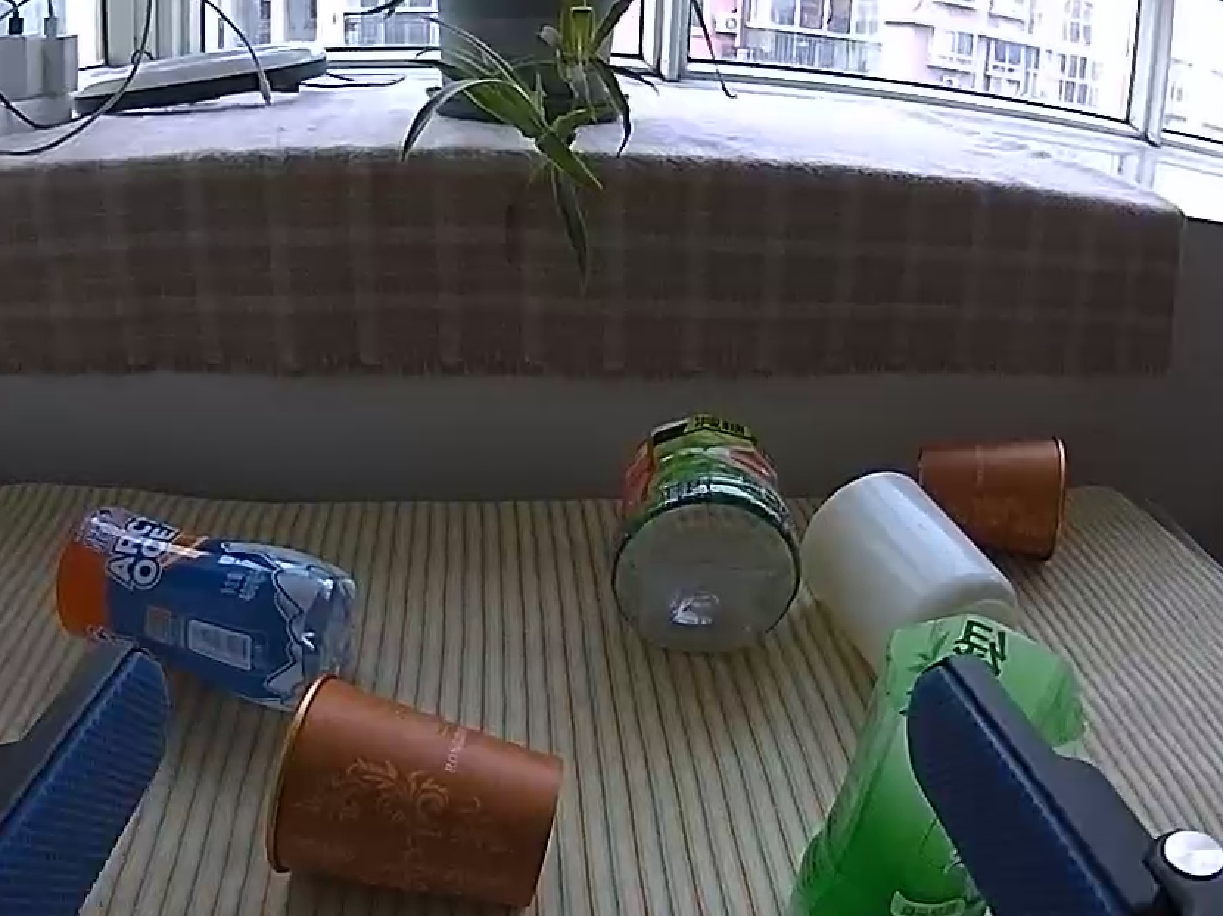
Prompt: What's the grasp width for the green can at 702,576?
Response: 7.4 cm

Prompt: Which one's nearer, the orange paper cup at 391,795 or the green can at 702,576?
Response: the orange paper cup

